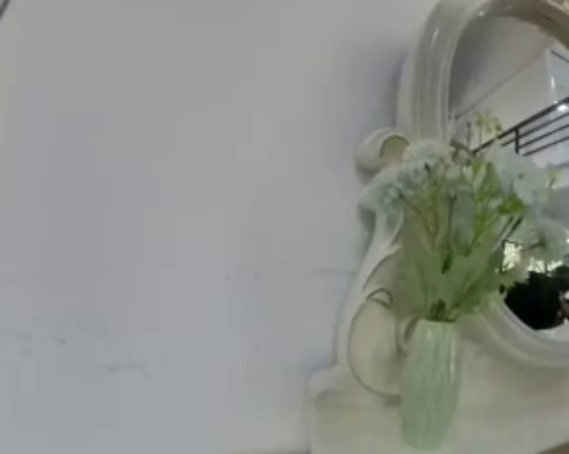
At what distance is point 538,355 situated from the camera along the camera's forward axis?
0.283 meters

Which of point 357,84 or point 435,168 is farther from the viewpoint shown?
point 357,84

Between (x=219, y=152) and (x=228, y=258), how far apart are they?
122mm

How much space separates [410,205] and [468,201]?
2.01 inches

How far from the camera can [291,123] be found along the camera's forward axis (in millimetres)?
366

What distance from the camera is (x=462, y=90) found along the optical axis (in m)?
0.356

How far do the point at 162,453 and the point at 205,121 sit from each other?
41.9cm

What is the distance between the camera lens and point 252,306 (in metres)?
0.340

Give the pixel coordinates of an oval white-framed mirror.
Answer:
(546, 164)

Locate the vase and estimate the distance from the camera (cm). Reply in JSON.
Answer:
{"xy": [431, 384], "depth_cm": 20.7}

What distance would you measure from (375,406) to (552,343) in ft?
0.943

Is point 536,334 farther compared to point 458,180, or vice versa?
point 536,334

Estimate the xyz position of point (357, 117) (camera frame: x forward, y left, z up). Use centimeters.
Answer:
(36.4, -8.2, 13.5)

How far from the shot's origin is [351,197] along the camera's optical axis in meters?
0.352

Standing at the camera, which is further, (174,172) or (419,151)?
(174,172)

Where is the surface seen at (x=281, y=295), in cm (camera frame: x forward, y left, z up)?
(34.0, 0.5, -7.7)

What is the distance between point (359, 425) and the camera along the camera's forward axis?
0.875ft

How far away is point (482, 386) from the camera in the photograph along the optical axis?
0.295 metres

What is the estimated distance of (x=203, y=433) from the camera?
1.049 ft
